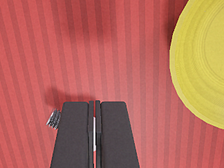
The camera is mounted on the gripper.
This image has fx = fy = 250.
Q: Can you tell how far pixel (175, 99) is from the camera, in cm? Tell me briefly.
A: Somewhere near 18.3 cm.
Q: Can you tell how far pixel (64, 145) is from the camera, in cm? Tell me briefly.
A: Somewhere near 9.6 cm.
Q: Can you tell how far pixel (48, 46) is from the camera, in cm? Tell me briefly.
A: Somewhere near 16.2 cm.
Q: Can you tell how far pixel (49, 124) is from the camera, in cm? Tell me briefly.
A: Somewhere near 17.0 cm.
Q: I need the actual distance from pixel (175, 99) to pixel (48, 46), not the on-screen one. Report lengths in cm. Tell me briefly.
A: That's roughly 9.6 cm.
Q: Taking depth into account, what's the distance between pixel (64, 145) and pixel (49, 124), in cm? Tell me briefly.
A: Approximately 7.9 cm.
